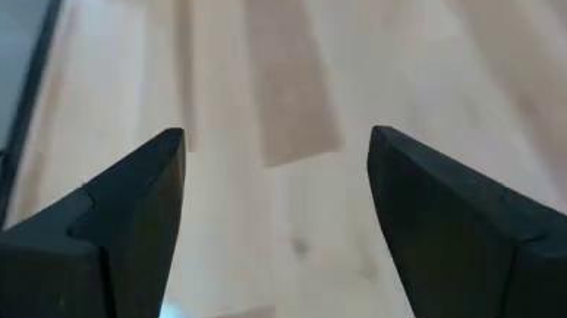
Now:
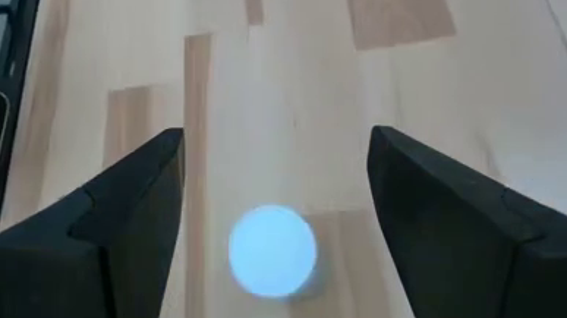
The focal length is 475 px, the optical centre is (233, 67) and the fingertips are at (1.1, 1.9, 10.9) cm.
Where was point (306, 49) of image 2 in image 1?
[226, 169]
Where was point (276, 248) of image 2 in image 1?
out of view
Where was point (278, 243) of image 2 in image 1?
out of view
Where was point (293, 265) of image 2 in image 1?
out of view
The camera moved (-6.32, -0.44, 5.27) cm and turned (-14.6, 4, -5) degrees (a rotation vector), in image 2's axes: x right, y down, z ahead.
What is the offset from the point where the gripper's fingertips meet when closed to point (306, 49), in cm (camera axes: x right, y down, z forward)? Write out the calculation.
Same point in image 1: (226, 169)
Lens distortion: small
Corrected for the turn = (226, 169) rotated by (14.6, -4, 5) degrees = (190, 44)
Shift in x = 190 − 306 = -116 px
Pixels from centre = 190 − 233 = -43 px
Depth = (focal length × move right − pixels from centre × move ahead) / shift = (475 × (-6.32) − (-43) × 5.27) / (-116) = (-3002 − (-226.61)) / (-116) = -2775.39 / (-116) = 23.9 cm
Right of the camera = (x − centre x) × depth / focal length = (306 − 233) × 23.9 / 475 = 3.7 cm
Down from the camera = (y − centre y) × depth / focal length = (49 − 67) × 23.9 / 475 = -0.9 cm
Offset = (right, down, depth) − fingertips = (3.7, -0.9, 23.9) − (1.1, 1.9, 10.9) = (2.6, -2.8, 13.0) cm
Would closing now pinch that exact spot? no
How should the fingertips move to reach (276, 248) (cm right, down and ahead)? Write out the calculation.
Same point in image 1: out of view, so can't triangulate
Depth by eye ≈ 14.1 cm
Right of the camera = (x − centre x) × depth / focal length = (276 − 233) × 14.1 / 475 = 1.3 cm
Down from the camera = (y − centre y) × depth / focal length = (248 − 67) × 14.1 / 475 = 5.4 cm
Offset = (right, down, depth) − fingertips = (1.3, 5.4, 14.1) − (1.1, 1.9, 10.9) = (0.2, 3.5, 3.2) cm
Would closing now pinch that exact spot? no
